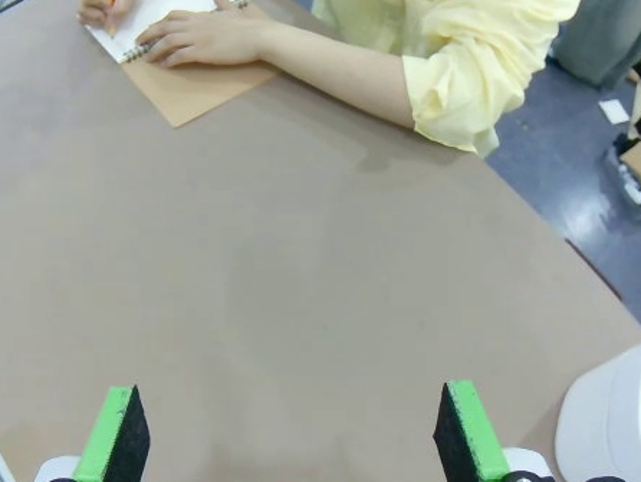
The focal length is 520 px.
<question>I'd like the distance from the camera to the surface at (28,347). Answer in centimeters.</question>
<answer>43.4 centimeters</answer>
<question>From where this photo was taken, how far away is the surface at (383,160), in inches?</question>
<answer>22.5 inches</answer>
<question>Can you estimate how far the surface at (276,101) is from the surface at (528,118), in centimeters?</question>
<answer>157.4 centimeters</answer>
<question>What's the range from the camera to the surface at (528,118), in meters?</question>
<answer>1.880 meters</answer>
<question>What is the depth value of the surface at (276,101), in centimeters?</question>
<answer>59.6 centimeters</answer>
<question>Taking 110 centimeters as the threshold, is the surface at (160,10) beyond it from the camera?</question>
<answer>nope</answer>
